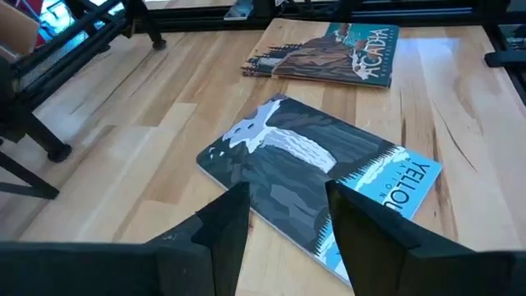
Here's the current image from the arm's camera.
Only counting the approach direction, the book at [291, 148] is forward of the fingertip plane by 193 millimeters.
The lateral correction needed for the book at [291, 148] is to the right.
